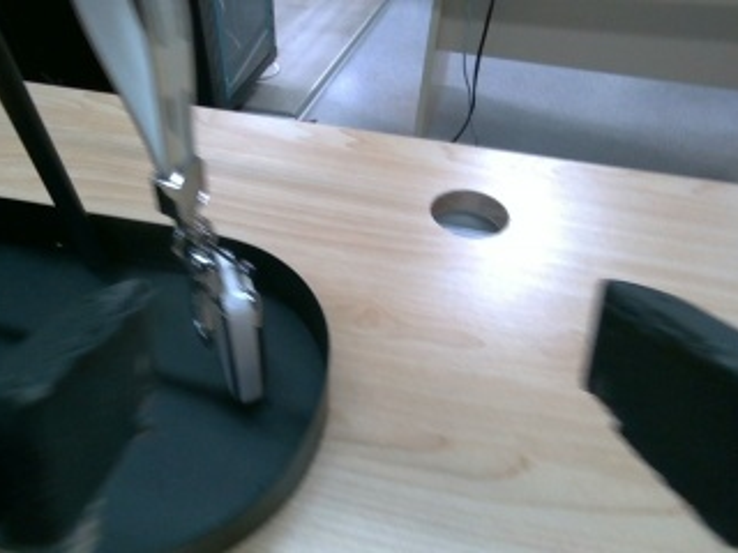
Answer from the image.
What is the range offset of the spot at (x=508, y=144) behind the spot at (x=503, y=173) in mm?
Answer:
1344 millimetres
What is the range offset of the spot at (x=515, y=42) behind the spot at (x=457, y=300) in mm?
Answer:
1030 millimetres
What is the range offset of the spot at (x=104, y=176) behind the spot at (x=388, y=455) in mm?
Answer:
134 millimetres
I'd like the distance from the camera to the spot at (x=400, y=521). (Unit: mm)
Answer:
189 millimetres
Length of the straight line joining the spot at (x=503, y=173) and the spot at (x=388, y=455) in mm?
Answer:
230 millimetres
